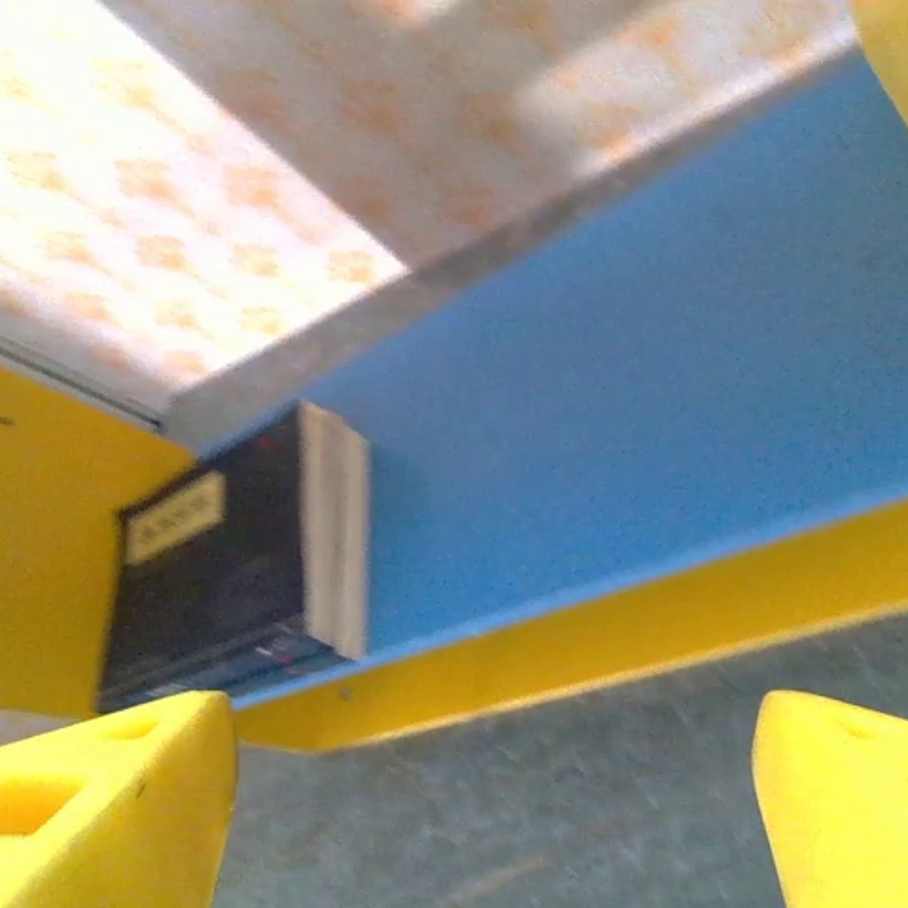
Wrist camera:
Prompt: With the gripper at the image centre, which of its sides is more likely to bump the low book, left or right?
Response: left

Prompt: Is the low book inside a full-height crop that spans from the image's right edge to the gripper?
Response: no

